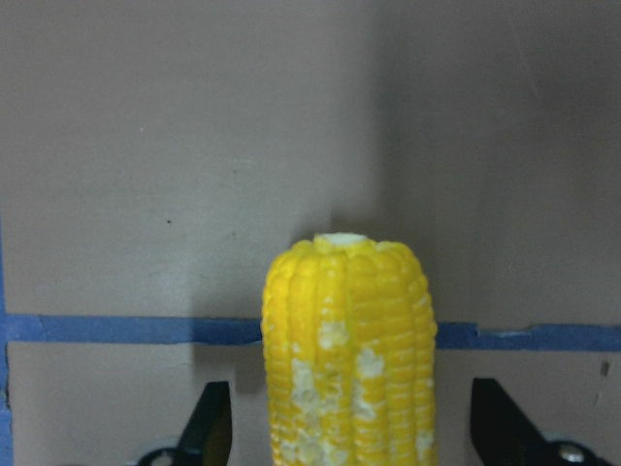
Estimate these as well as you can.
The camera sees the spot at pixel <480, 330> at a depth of 16.2 centimetres.
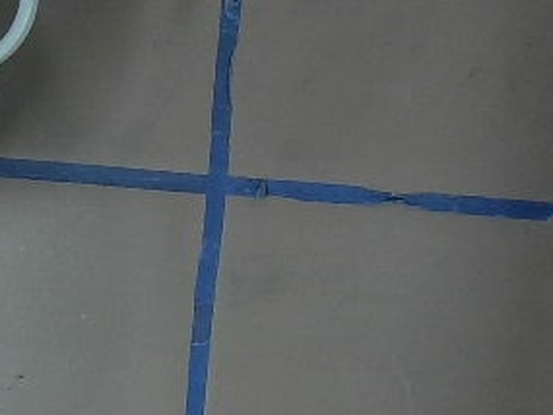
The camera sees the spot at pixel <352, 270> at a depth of 47.4 centimetres.
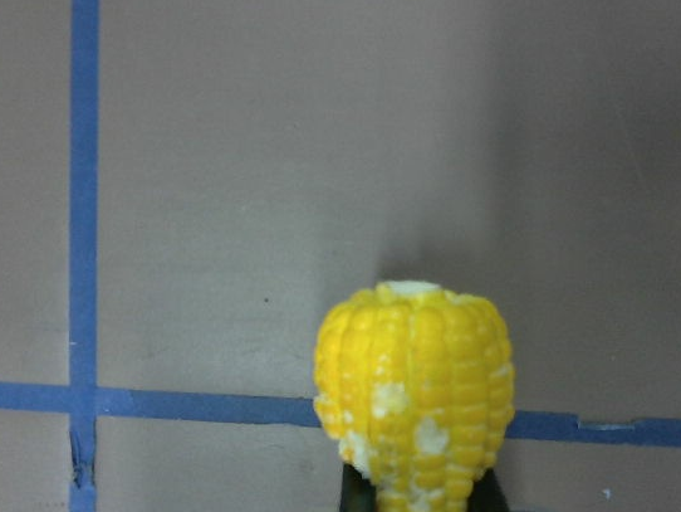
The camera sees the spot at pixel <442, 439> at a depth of 12.2 centimetres.
